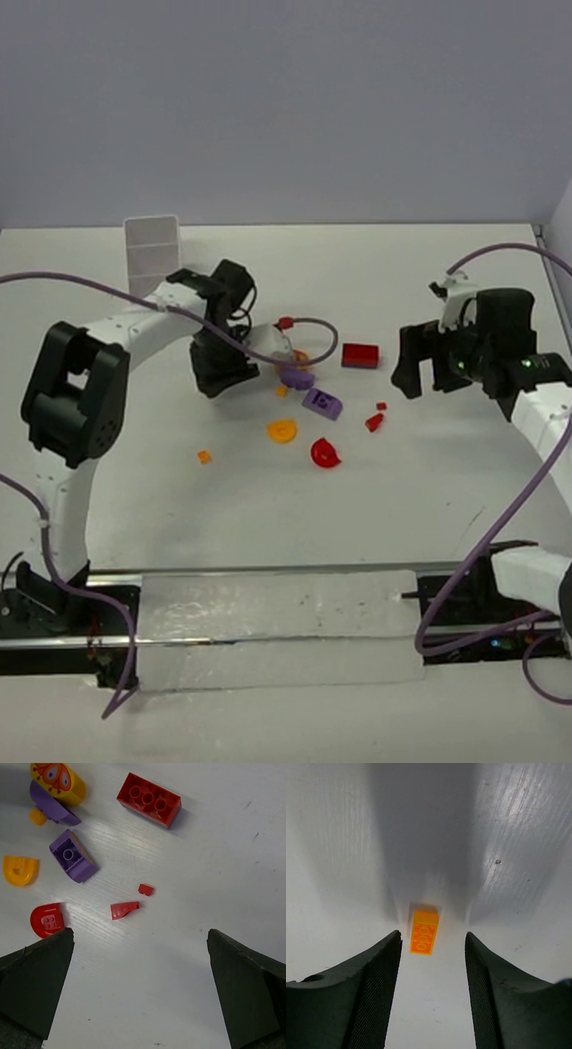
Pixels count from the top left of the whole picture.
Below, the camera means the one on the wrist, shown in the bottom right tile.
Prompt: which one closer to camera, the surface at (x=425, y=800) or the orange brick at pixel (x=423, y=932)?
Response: The surface at (x=425, y=800), by the look of it.

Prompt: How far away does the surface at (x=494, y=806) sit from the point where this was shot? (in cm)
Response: The surface at (x=494, y=806) sits about 10.7 cm away.

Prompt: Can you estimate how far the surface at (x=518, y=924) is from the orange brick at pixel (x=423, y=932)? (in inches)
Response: Straight line: 2.5 in.

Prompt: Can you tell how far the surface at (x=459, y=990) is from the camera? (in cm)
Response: About 21.6 cm from the camera.

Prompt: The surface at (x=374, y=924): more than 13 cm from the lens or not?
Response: Yes

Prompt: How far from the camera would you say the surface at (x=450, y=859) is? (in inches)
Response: Depth: 5.0 in.

